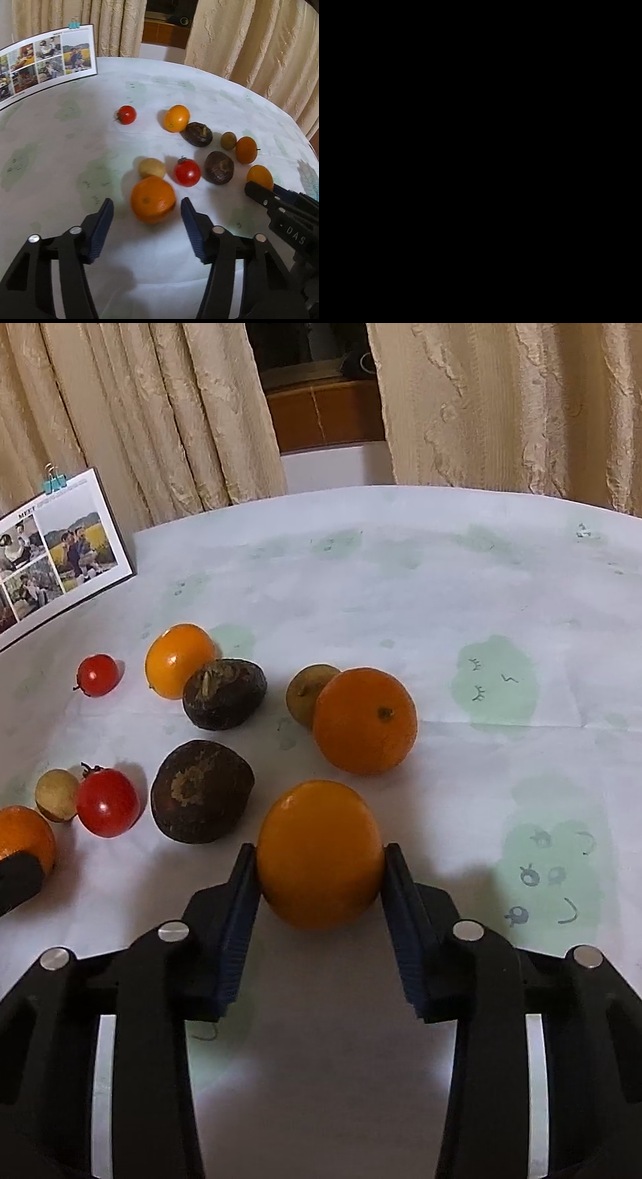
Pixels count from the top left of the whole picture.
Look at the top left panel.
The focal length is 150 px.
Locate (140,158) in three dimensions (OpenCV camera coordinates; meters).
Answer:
(-0.022, -0.002, 0.175)

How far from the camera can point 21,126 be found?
0.163 metres

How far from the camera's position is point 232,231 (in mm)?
135

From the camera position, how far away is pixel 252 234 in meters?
0.136

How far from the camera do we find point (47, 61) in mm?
209

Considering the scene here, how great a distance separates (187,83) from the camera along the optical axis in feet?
1.179

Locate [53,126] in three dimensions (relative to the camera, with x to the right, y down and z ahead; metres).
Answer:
(-0.154, -0.051, 0.177)

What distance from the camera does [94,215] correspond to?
3.41 inches

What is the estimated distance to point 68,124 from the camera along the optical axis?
18.6 cm

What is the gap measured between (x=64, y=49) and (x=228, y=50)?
0.589m

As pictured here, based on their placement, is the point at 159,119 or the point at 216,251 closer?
the point at 216,251

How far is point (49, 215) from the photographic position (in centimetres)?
10.7

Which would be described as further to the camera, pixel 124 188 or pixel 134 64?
pixel 134 64

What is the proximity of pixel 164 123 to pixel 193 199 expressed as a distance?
0.114m

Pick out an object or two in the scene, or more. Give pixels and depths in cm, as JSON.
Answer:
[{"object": "big orange", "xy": [152, 200], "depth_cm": 11.2}, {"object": "photo card", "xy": [38, 66], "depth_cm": 20.0}, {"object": "small tan fruit", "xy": [151, 168], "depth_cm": 14.5}]

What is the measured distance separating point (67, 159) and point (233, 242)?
174 millimetres

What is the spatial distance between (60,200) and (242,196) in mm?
207

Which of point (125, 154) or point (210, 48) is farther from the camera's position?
point (210, 48)
